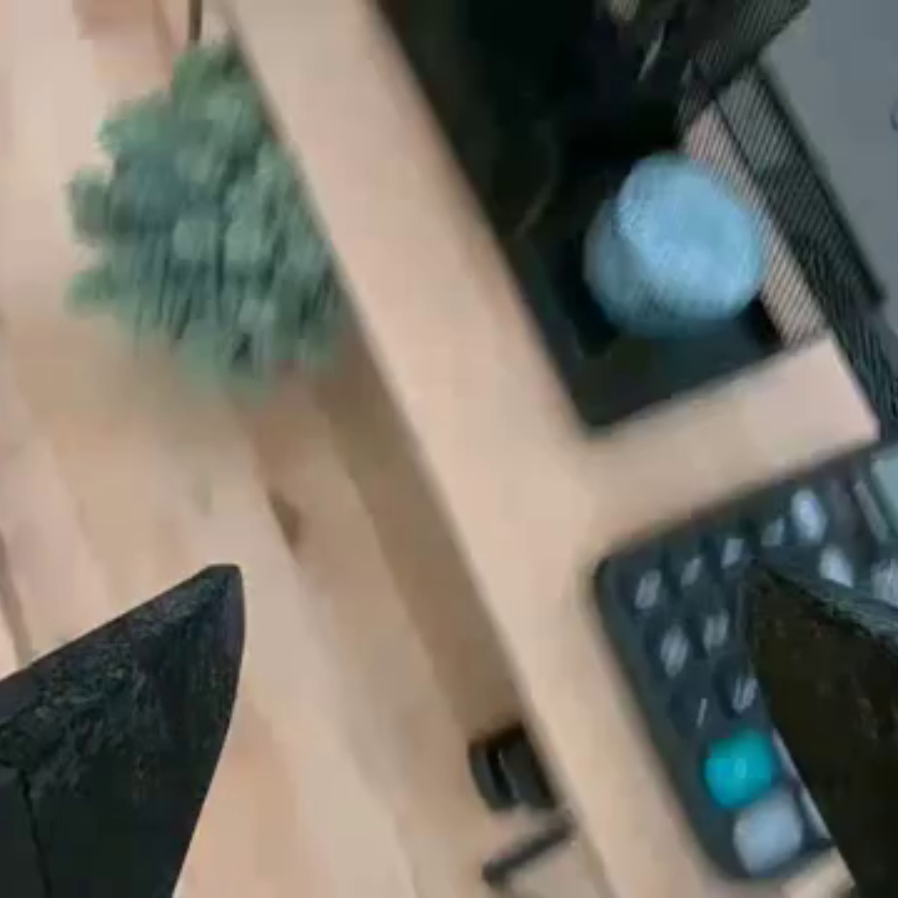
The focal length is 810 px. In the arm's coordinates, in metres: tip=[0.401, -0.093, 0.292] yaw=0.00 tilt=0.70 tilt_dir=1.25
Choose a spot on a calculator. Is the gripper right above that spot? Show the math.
Calculator: pixel (704, 662)
Going straight down, the gripper lands at: (276, 668)
Gap right in the image ≈ 0.125 m
Gap up in the image ≈ -0.003 m
Image right, in the arm's axes = (cos(yaw), sin(yaw)) = (cos(0.00), sin(0.00)) = (1.000, 0.000)
Image up, in the arm's axes = (-sin(yaw), cos(yaw)) = (0.000, 1.000)
Move = gap right * image right + gap up * image up = 0.125 * (1.000, 0.000) + (-0.003) * (0.000, 1.000) = (0.125, -0.003) m
New position = tip + move = (0.401, -0.093) + (0.125, -0.003) = (0.526, -0.096) m
Distance to move = sqrt(0.125^2 + (-0.003)^2) = 0.125 m
Lined up (within 0.02 m)? 0.125 >= 0.02, so no
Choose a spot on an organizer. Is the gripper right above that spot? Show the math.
Organizer: pixel (550, 225)
Going straight down, the gripper lands at: (276, 668)
Gap right in the image ≈ 0.079 m
Gap up in the image ≈ 0.158 m
Image right, in the arm's axes = (cos(yaw), sin(yaw)) = (cos(0.00), sin(0.00)) = (1.000, 0.000)
Image up, in the arm's axes = (-sin(yaw), cos(yaw)) = (0.000, 1.000)
Move = gap right * image right + gap up * image up = 0.079 * (1.000, 0.000) + 0.158 * (0.000, 1.000) = (0.079, 0.158) m
New position = tip + move = (0.401, -0.093) + (0.079, 0.158) = (0.480, 0.065) m
Distance to move = sqrt(0.079^2 + 0.158^2) = 0.177 m
Lined up (within 0.02 m)? 0.177 >= 0.02, so no
